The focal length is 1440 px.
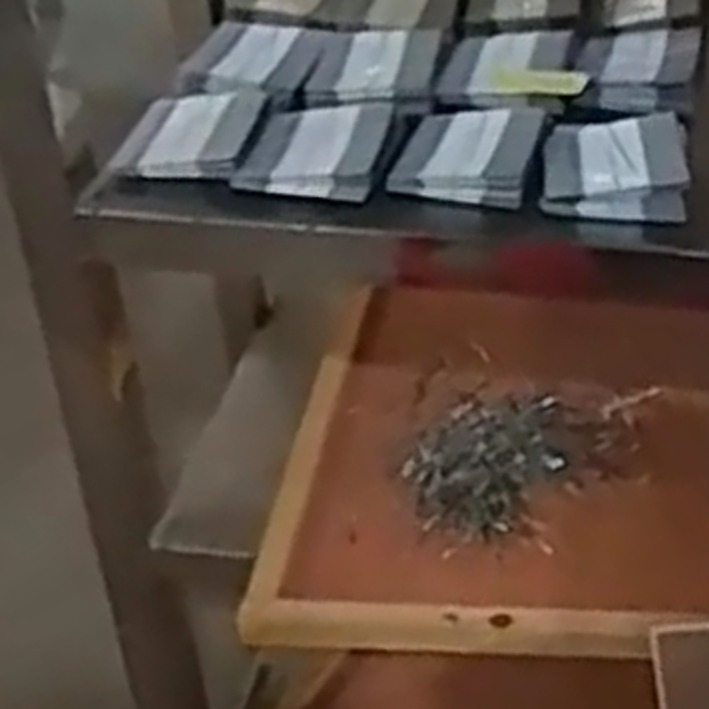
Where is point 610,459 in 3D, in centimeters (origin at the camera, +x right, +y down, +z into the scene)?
(18.2, 7.5, 102.1)

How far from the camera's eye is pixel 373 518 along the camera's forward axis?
98.4 cm

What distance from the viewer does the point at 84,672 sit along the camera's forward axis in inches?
66.60

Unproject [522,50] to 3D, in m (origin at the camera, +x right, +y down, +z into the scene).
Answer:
(0.108, -0.196, 0.912)

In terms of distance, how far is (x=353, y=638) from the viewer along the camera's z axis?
0.903 meters

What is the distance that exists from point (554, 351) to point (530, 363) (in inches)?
0.85

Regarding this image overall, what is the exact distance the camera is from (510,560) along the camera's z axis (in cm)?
95.3

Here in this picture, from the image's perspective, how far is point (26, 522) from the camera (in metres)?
1.716

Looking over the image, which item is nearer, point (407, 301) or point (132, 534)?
point (132, 534)

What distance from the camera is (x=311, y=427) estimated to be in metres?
1.035

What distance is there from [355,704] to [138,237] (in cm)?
51.3

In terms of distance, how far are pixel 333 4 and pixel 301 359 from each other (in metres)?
0.267

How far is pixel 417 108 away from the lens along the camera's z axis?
0.871 metres

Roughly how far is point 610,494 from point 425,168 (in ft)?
0.994

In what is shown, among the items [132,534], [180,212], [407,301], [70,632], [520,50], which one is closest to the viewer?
[180,212]

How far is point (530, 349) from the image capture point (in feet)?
3.756

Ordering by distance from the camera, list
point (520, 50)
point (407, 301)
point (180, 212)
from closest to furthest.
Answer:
point (180, 212), point (520, 50), point (407, 301)

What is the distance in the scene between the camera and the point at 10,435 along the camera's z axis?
1.716 m

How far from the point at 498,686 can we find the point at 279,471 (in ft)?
0.947

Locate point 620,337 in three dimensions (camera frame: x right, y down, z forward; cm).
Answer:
(20.9, -1.2, 112.3)

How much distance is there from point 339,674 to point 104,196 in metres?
0.531

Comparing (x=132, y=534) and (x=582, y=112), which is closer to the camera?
(x=582, y=112)

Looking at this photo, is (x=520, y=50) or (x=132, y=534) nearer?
(x=520, y=50)
